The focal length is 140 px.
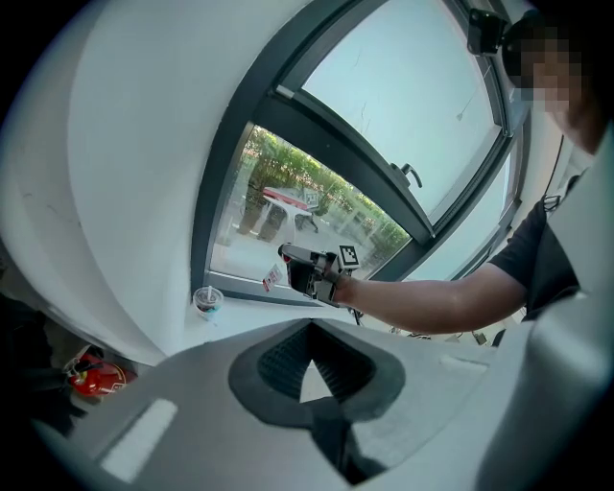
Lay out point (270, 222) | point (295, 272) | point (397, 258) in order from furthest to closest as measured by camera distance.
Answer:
point (397, 258) → point (270, 222) → point (295, 272)

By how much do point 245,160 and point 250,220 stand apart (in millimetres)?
196

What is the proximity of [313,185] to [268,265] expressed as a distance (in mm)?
389

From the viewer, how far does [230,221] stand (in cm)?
44.7

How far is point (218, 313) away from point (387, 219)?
0.823 metres

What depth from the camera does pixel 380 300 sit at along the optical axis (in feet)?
0.910

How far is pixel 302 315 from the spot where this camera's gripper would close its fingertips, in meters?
0.660

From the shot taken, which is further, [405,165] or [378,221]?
[378,221]

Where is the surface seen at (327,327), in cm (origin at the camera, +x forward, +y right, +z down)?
(9.0, 1.2, 5.7)

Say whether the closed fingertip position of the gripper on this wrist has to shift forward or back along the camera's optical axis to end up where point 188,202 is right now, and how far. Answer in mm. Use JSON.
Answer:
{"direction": "forward", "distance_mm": 99}

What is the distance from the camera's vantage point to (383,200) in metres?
0.441

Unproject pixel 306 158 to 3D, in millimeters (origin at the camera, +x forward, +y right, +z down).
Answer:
(383, -10, -250)

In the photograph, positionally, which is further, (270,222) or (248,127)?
(270,222)

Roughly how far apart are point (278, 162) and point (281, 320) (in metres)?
0.633

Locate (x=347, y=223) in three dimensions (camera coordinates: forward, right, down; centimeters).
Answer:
(58.2, 15.7, -8.5)

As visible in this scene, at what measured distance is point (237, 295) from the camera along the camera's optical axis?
55.7 cm

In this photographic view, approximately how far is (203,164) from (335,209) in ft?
1.408

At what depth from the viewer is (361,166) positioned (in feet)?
1.109

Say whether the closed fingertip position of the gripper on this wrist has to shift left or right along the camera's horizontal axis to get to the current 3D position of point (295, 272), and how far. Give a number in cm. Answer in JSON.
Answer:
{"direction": "left", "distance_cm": 4.5}

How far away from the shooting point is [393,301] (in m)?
0.260

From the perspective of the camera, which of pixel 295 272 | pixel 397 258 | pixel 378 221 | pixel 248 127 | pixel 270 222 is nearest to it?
pixel 248 127

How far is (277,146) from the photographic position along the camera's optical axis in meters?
0.343

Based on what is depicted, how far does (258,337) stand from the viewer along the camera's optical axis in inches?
2.88

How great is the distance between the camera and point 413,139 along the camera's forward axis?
13.51 inches

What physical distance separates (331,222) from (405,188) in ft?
0.951

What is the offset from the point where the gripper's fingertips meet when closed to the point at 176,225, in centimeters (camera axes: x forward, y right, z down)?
(7.4, -22.6, -8.4)
